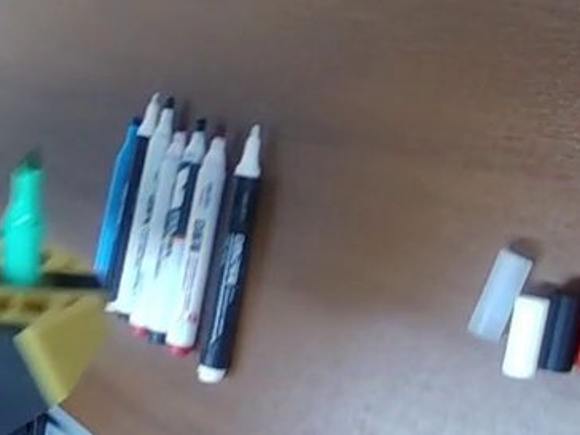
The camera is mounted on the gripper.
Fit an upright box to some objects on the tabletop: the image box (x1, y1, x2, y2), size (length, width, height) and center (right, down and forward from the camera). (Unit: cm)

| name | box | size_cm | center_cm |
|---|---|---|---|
| black marker | [198, 126, 261, 382] | [13.8, 1.4, 1.6] | [-2.8, 2.3, 35.9] |

